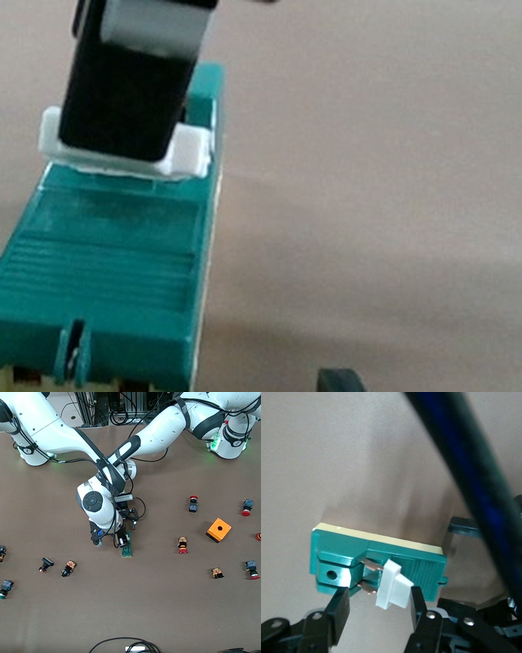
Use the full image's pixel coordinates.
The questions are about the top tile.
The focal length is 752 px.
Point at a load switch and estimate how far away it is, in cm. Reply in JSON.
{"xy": [93, 294], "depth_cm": 15.2}
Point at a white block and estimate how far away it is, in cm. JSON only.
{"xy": [184, 159], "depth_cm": 16.9}
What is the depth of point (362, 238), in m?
0.227
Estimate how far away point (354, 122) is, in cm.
30.4
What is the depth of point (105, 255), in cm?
16.3
